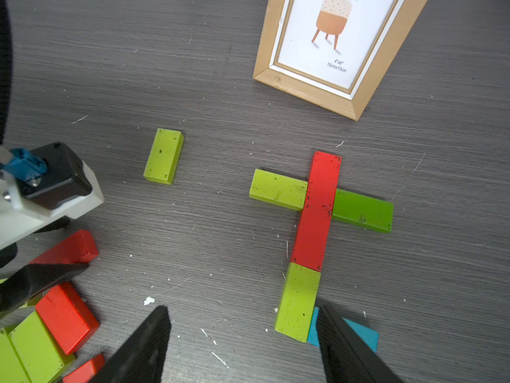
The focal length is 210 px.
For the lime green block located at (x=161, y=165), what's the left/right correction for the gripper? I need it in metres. 0.100 metres left
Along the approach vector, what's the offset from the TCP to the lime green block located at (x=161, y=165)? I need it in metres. 0.171 metres
